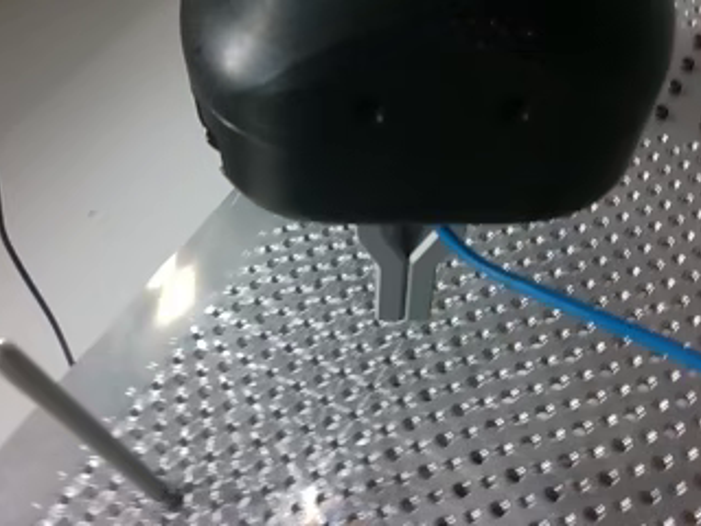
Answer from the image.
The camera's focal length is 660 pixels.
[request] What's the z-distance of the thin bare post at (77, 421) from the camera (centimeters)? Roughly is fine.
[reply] 28 centimeters
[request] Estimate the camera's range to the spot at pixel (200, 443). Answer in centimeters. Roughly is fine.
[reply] 38 centimeters
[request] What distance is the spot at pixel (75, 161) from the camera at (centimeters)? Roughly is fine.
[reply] 164 centimeters
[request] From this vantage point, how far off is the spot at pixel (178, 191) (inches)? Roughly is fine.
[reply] 59 inches
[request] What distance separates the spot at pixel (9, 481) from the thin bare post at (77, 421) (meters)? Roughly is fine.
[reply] 0.14 meters
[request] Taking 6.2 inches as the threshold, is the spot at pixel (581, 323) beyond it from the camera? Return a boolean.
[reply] True
